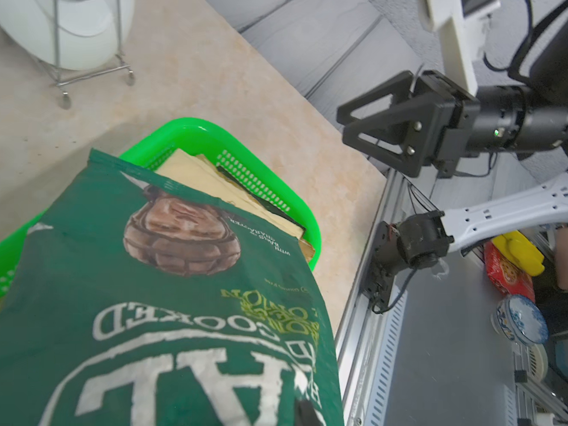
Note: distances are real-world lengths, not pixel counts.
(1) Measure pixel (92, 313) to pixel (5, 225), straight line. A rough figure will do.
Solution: 12 inches
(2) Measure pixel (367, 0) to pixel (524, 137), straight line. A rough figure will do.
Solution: 24 inches
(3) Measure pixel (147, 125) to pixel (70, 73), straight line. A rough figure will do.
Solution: 5 inches
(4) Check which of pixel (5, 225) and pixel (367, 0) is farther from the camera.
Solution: pixel (367, 0)
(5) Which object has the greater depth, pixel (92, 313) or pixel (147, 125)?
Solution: pixel (147, 125)
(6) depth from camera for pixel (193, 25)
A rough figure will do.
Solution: 25 inches
